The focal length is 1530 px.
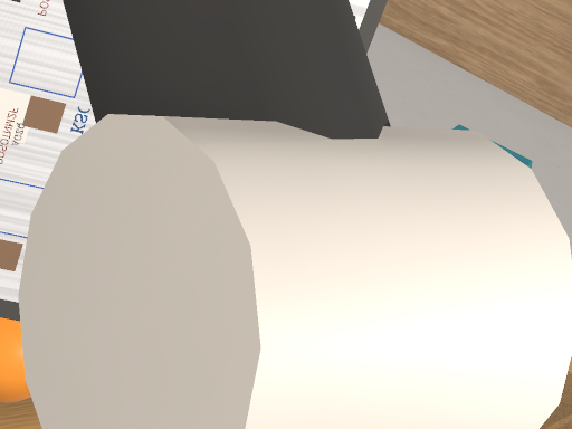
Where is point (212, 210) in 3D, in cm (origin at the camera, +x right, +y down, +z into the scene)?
(-1.6, -0.1, 32.4)

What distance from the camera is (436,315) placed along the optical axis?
13.69 inches

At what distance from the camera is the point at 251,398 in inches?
12.41

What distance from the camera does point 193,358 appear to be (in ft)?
1.08

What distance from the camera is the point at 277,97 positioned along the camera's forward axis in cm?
36.2

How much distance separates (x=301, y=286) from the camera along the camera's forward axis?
322 millimetres

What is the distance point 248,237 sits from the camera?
1.037ft

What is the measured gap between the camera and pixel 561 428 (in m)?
1.03

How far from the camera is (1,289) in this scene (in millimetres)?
800

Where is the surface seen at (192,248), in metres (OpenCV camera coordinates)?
(-0.020, 0.007, 0.330)

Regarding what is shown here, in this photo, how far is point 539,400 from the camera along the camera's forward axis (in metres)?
0.38
